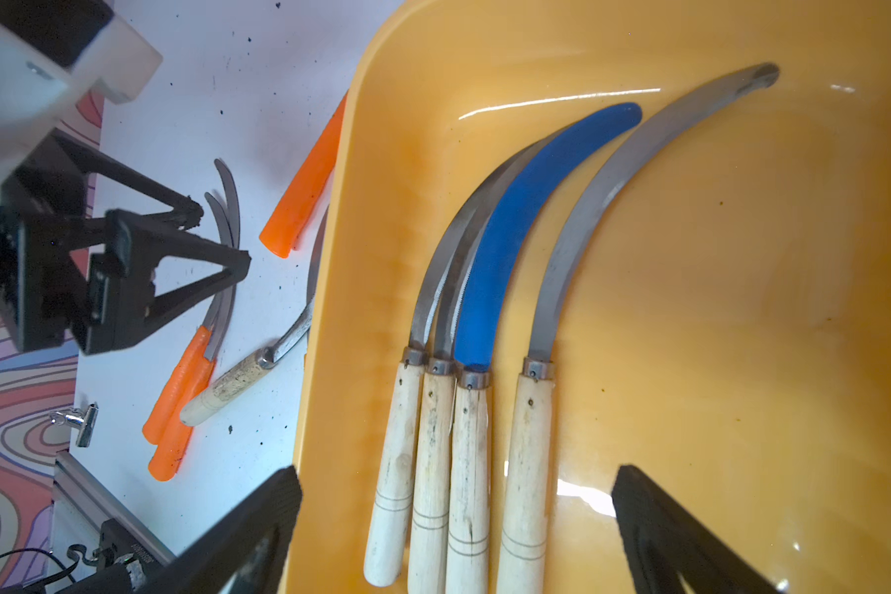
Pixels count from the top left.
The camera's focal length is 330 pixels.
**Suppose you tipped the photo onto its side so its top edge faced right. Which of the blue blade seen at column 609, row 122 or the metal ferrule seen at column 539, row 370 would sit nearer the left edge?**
the metal ferrule

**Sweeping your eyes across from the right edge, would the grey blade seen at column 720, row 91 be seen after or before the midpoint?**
before

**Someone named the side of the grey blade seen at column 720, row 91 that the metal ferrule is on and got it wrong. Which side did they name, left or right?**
right

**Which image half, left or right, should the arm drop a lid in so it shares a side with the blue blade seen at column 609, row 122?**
right

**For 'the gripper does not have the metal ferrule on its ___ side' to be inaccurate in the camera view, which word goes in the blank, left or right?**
right

